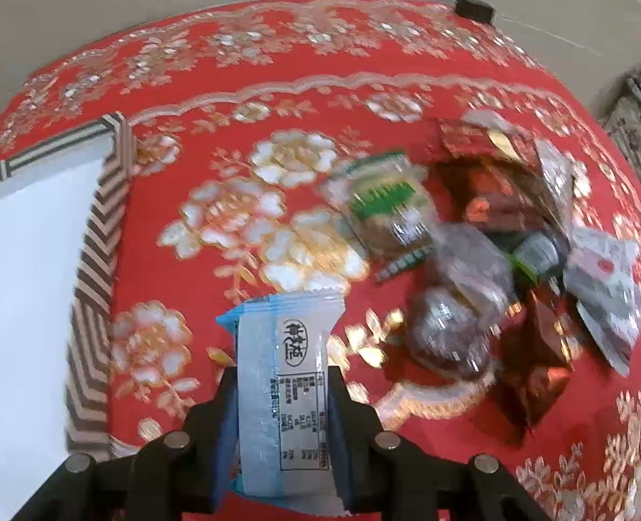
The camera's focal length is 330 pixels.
Operator: Would you say the red flowered tablecloth seen at (264, 81) sits under 0.14 meters away from the camera?
(A) Yes
(B) No
Robot: (B) No
Operator: The pale blue snack packet seen at (285, 395) is how far from the camera?
(A) 0.170 meters
(B) 0.100 meters
(C) 0.058 meters
Robot: (B) 0.100 meters
Operator: Along the viewing direction, how far away is point (448, 343)?
(A) 0.130 meters
(B) 0.079 meters
Robot: (A) 0.130 meters
Operator: Find the distance between the red flowered tablecloth seen at (264, 81) and point (448, 343).
(A) 0.580 meters
(B) 0.390 meters
(C) 0.263 meters
Robot: (C) 0.263 meters
Operator: Depth of point (163, 327) from the viewer?
(A) 0.156 meters
(B) 0.072 meters
Robot: (A) 0.156 meters
Operator: If you measured from the camera, how much farther would point (78, 116) be than point (489, 408)?
(A) 0.030 meters
(B) 0.057 meters
(C) 0.110 meters
(D) 0.211 meters
Robot: (C) 0.110 meters
